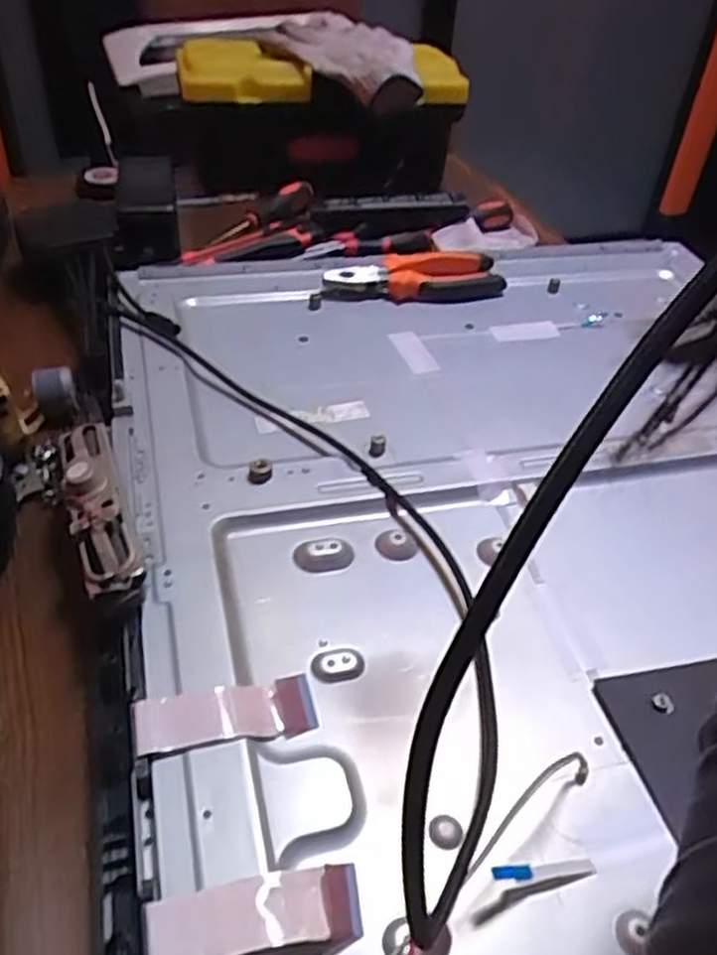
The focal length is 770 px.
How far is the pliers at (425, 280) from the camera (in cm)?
68.2
